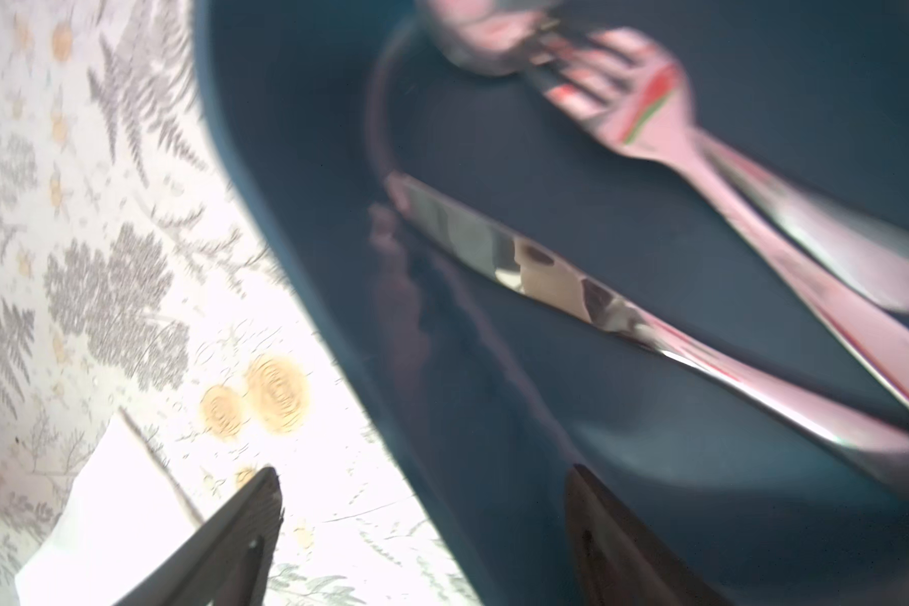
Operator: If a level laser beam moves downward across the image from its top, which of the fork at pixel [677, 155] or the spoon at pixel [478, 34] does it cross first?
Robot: The spoon.
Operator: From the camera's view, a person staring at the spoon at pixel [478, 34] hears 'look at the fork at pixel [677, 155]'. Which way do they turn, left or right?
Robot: Right.
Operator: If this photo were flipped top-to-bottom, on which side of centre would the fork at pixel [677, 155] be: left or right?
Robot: Right.
